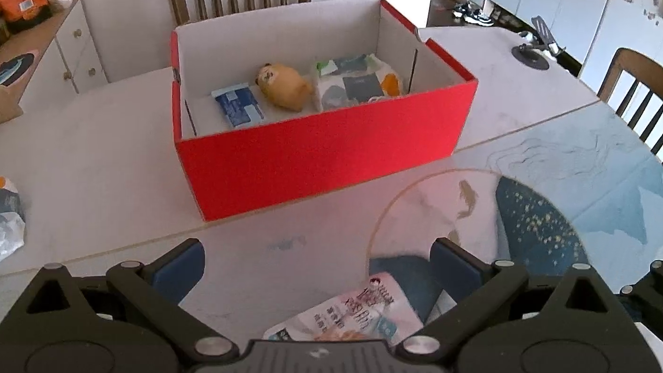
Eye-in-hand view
Which way, left or right in the camera's view, would the snack packet at [359, 315] move if kicked on the side turned toward the blue packet at [236, 107]?
Answer:
right
An arm moving in from the image's right side grabs the first object it reaches horizontally. Which is it, the patterned pouch or the blue packet at [236, 107]?
Answer:
the patterned pouch
